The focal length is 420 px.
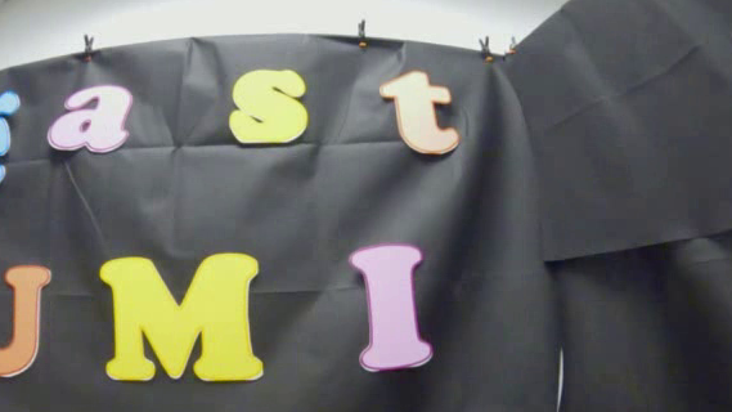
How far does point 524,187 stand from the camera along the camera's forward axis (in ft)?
3.203

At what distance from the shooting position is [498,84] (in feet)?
3.616

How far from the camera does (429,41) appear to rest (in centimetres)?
119.9

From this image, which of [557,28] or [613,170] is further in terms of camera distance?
[557,28]

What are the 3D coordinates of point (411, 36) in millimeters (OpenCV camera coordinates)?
(156, -616, 1199)

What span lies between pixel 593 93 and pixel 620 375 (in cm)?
66.6

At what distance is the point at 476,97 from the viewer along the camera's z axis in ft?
3.593

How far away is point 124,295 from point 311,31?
97.1 cm

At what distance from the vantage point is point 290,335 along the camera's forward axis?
31.26 inches

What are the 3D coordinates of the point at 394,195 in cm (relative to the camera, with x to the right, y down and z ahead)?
(6.7, -3.1, 97.4)

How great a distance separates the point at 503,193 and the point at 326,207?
42.9cm

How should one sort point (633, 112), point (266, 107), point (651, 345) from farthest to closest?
point (266, 107)
point (633, 112)
point (651, 345)

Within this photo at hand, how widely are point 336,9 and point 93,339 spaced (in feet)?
4.131

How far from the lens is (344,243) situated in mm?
903

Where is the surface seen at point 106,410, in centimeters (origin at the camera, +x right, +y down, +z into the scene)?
(-52.4, 45.7, 61.8)

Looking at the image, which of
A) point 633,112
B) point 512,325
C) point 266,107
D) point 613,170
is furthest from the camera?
point 266,107

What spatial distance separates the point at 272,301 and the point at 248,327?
7.8 centimetres

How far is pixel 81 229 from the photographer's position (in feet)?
2.474

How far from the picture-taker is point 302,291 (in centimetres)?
83.9

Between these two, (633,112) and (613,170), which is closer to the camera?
(633,112)

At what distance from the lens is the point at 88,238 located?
751 mm

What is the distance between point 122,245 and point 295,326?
42.3cm
